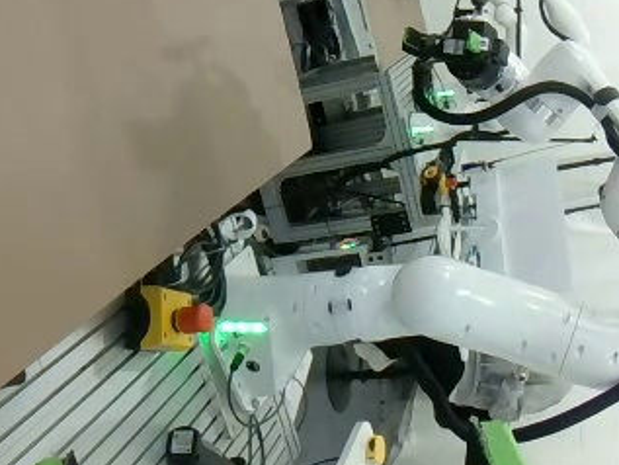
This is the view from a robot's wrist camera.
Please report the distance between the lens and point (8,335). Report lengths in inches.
19.9 in.
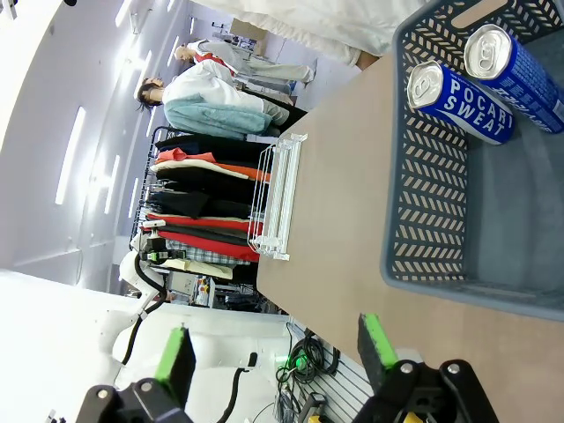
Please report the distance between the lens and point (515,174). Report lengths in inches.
10.5 in.
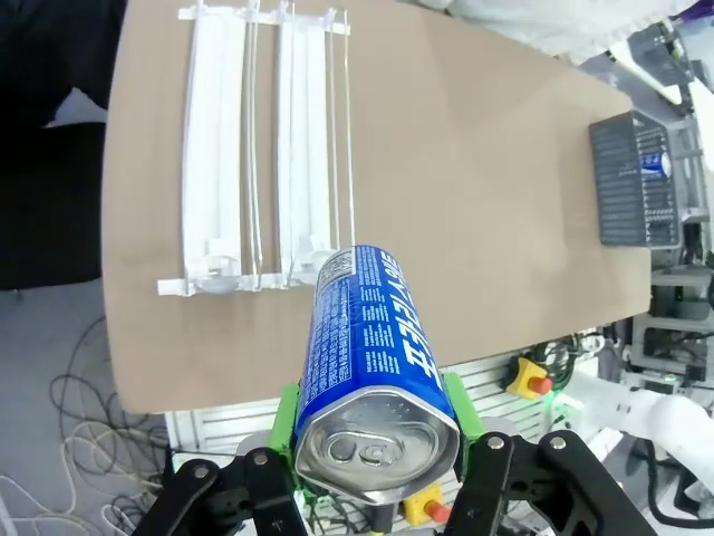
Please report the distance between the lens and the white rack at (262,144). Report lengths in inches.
18.7 in.
